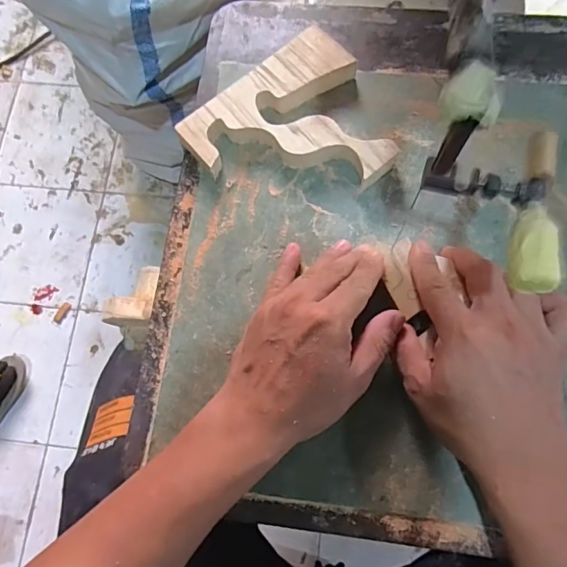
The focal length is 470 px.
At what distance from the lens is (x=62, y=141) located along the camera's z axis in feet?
3.91

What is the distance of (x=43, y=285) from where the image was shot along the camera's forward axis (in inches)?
43.59

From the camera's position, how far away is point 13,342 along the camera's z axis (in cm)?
106.9

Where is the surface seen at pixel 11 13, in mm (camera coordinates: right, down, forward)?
(-756, -751, 1309)

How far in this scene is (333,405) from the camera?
30.7 cm

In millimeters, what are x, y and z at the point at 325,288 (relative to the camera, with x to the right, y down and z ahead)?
(29, 3, 326)

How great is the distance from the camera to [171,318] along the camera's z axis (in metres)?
0.38

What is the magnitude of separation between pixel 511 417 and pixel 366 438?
0.10m

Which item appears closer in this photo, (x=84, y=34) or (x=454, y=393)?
(x=454, y=393)

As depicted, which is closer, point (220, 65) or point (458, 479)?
point (458, 479)

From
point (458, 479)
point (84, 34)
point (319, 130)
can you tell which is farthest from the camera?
point (84, 34)

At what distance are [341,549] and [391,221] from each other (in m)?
0.79

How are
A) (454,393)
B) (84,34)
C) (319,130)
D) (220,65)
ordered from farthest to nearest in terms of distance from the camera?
(84,34)
(220,65)
(319,130)
(454,393)

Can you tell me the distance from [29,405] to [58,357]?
4.63 inches

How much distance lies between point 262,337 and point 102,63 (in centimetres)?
61.3

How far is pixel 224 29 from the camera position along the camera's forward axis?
457mm

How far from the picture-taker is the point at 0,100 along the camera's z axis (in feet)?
4.02

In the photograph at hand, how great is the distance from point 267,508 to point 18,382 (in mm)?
886

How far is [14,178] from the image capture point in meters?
1.18

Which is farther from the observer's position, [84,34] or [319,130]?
[84,34]

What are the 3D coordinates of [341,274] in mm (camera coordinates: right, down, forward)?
(42, -7, 339)

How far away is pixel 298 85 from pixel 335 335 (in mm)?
233

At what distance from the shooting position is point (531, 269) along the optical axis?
0.720ft
